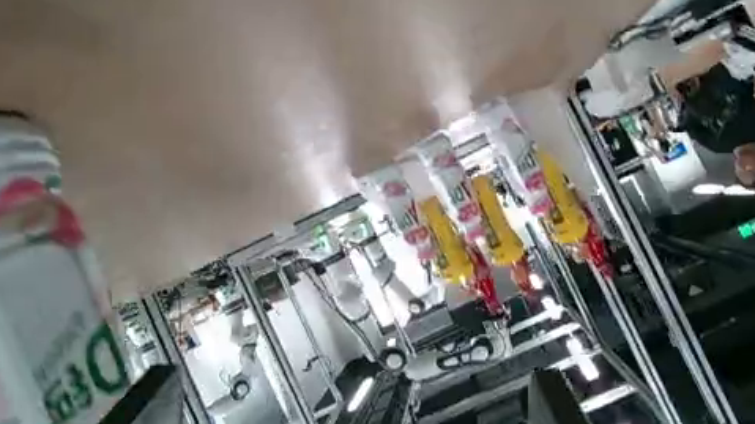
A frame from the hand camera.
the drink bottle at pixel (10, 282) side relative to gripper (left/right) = left
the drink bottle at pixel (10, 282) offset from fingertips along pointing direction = 0.069 metres
